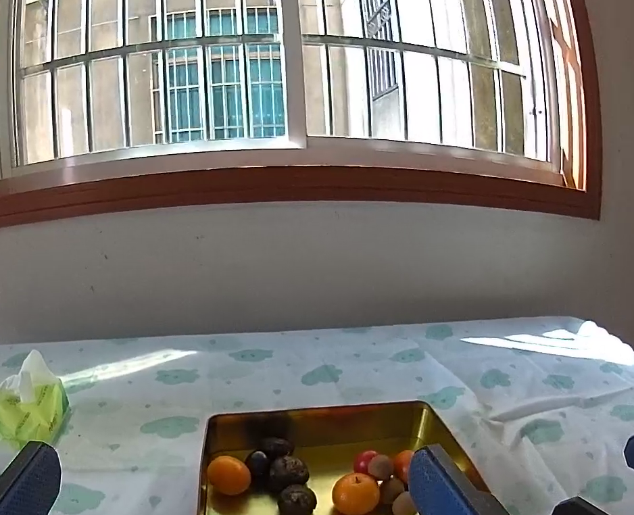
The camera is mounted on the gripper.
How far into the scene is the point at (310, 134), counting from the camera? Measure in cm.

92.4

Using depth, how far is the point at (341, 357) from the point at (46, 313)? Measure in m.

0.624

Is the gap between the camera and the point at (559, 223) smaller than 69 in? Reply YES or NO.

YES.

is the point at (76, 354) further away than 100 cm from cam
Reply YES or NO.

NO.

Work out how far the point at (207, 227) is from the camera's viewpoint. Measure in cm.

77.5

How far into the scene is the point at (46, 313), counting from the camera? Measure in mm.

745

